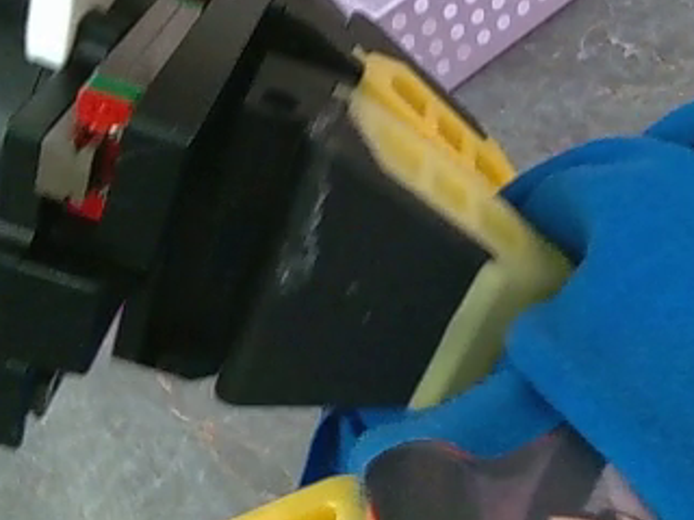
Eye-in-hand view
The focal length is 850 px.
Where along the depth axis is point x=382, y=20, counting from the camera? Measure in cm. approx. 41.5 centimetres
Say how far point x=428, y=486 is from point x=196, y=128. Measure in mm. approx. 63 millimetres
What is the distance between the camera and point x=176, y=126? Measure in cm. approx. 11.3 centimetres
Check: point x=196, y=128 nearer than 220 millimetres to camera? yes
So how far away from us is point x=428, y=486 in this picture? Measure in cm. approx. 7.0 centimetres
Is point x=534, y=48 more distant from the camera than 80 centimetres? no
